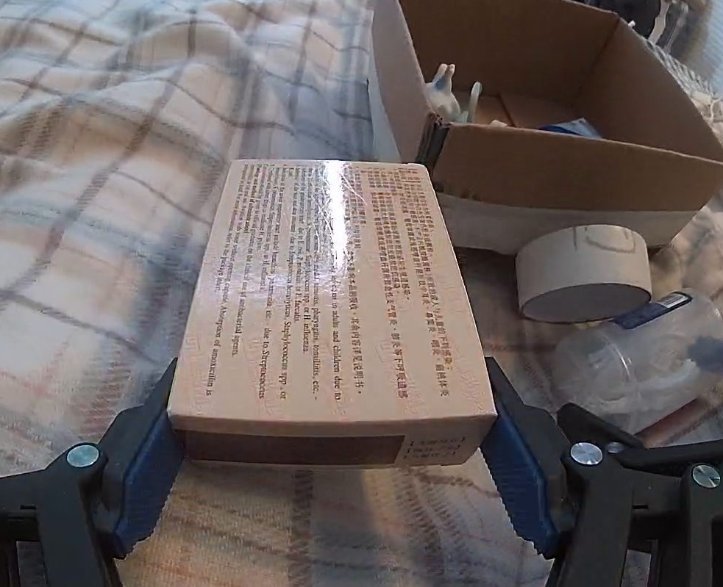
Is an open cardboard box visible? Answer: Yes
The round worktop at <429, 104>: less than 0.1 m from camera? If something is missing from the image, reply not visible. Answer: not visible
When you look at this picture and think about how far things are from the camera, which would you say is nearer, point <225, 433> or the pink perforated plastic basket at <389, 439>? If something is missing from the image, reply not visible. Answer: not visible
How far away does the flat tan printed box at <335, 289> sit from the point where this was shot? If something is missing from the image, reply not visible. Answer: Around 0.112 m
